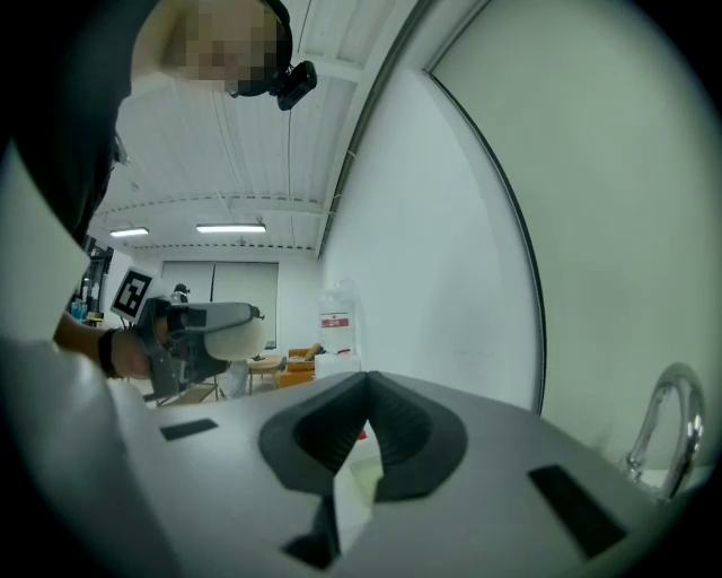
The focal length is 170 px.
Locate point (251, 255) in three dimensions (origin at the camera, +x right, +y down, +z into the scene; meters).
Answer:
(-3.213, -0.853, 4.215)

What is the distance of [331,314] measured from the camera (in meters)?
1.215

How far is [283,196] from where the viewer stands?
2388 millimetres

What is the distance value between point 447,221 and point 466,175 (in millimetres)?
141

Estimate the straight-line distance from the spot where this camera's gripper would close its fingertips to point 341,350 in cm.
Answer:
119.4

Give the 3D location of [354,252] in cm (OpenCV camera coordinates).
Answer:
(-9.0, -28.3, 140.7)

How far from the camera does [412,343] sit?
608mm

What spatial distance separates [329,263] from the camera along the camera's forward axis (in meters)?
2.819

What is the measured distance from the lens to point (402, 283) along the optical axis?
0.695 meters

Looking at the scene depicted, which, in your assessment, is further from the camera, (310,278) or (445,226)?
(310,278)

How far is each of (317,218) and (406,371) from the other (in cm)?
324.5

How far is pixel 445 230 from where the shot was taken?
464 millimetres

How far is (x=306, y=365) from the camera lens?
5.747 feet

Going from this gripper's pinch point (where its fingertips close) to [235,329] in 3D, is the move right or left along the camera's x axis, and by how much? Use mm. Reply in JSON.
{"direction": "left", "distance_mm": 145}

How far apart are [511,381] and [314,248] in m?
4.933

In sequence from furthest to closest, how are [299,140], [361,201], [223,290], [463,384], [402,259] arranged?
[223,290]
[299,140]
[361,201]
[402,259]
[463,384]

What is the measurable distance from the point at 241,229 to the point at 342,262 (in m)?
2.090

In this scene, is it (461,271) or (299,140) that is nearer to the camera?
(461,271)

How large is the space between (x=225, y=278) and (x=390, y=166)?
17.125ft

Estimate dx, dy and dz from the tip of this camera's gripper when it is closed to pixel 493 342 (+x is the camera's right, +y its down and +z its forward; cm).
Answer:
(28.5, 7.0, 20.3)

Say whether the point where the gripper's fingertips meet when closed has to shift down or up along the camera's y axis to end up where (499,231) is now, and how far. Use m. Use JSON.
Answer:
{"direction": "up", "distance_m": 0.181}

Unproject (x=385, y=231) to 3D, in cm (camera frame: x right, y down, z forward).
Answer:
(10.3, -28.2, 86.1)

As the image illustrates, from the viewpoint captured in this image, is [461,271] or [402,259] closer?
[461,271]

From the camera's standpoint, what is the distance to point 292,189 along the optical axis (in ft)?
7.377

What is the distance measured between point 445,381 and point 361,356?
0.796 m

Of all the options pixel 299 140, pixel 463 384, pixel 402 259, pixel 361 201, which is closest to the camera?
pixel 463 384

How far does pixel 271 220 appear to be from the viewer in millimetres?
3076
